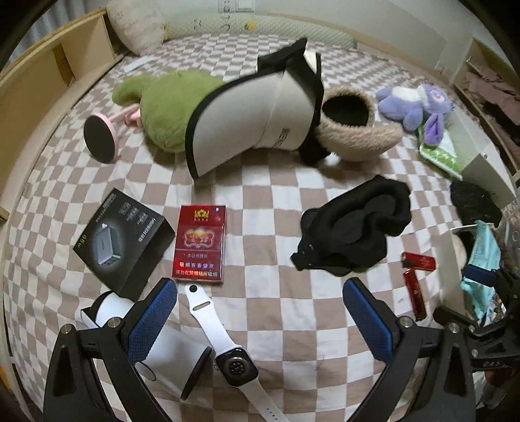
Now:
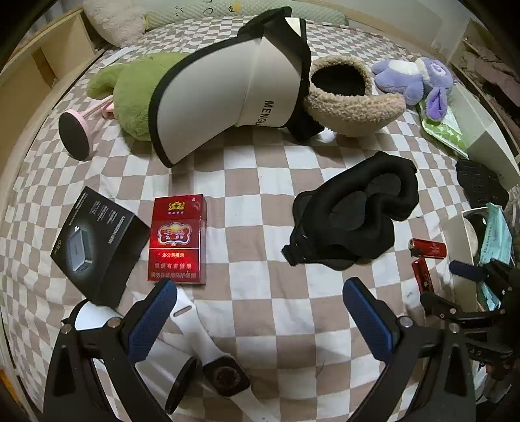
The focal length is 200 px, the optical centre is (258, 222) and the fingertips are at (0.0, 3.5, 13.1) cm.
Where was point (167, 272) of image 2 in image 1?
[191, 270]
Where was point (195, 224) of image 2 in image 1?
[218, 231]
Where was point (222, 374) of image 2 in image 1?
[233, 364]
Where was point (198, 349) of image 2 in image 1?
[213, 340]
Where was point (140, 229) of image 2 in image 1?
[165, 232]
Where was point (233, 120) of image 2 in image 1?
[253, 143]
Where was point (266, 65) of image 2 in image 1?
[286, 96]
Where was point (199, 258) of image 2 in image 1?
[221, 260]
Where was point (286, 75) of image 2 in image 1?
[302, 107]
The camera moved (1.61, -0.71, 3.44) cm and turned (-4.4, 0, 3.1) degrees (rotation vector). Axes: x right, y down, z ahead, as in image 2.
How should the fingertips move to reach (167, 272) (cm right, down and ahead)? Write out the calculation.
In image 1: (191, 270)
Lens distortion: too large to triangulate
Depth by eye ≈ 16.9 cm
Right of the camera ≈ -8.5 cm
Down from the camera ≈ 4.6 cm
From the fingertips = (right, down, depth) − fingertips = (-8.5, 4.6, 16.9) − (0.0, 3.5, 13.1) = (-8.5, 1.1, 3.8) cm
Between the fingers? no
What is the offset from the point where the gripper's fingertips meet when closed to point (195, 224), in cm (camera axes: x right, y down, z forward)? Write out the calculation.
In image 1: (218, 231)
Lens distortion: too large to triangulate
Depth by eye ≈ 18.5 cm
Right of the camera ≈ -6.0 cm
Down from the camera ≈ 0.2 cm
From the fingertips = (right, down, depth) − fingertips = (-6.0, 0.2, 18.5) − (0.0, 3.5, 13.1) = (-6.0, -3.3, 5.4) cm
Between the fingers? no
